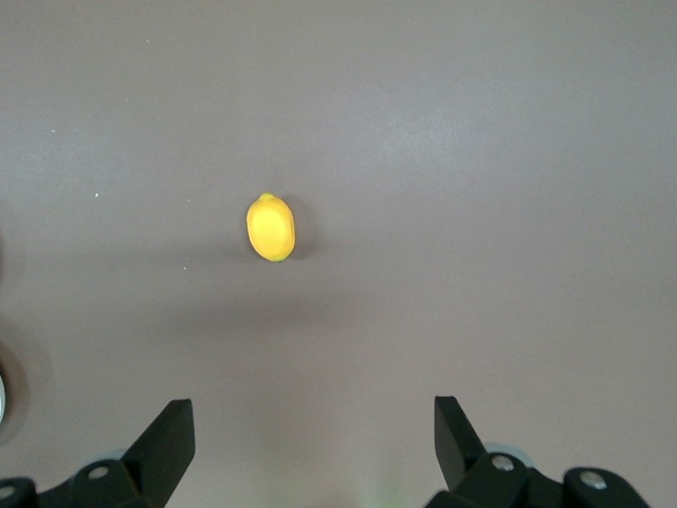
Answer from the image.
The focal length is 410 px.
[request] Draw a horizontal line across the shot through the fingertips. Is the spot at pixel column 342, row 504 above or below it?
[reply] below
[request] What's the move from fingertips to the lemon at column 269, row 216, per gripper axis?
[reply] left by 77 mm, up by 68 mm, forward by 366 mm
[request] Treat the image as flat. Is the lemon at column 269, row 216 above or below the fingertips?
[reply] above
